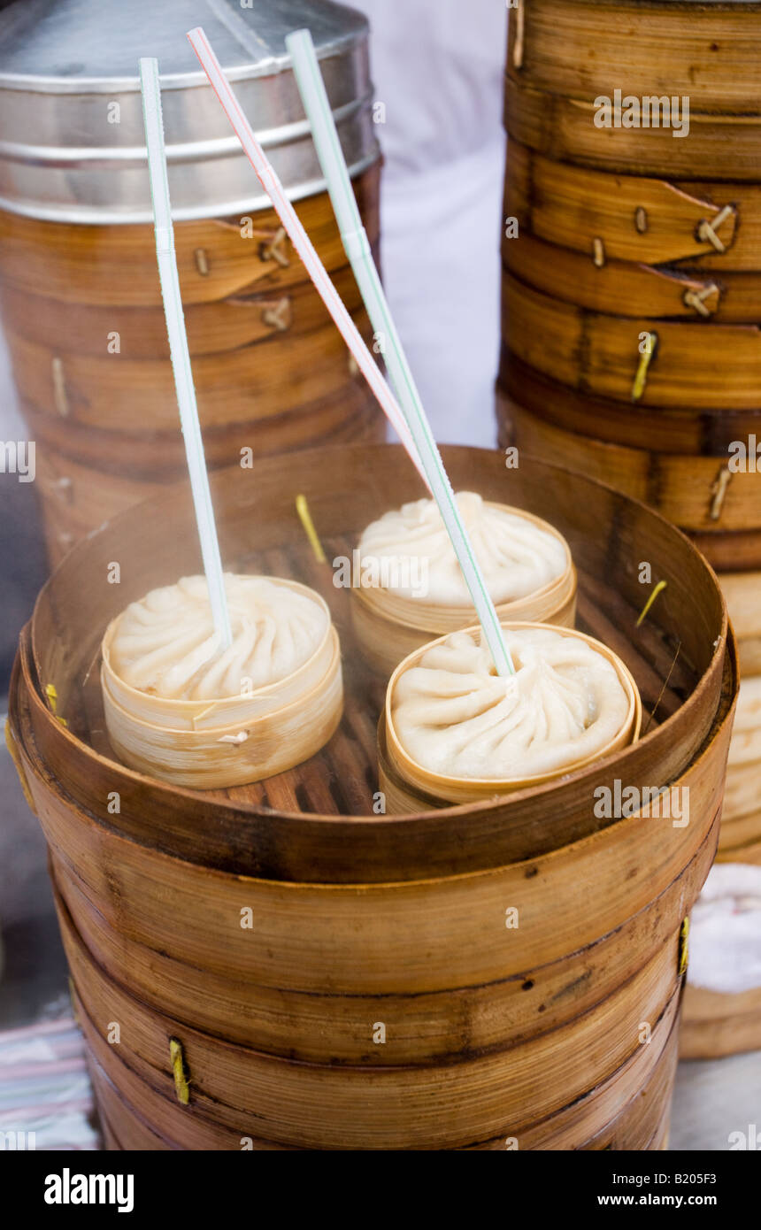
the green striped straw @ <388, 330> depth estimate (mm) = 470
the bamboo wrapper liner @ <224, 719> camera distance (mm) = 518
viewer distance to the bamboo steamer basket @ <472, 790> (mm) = 488
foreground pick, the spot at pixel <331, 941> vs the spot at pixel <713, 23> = spot at pixel <331, 941>
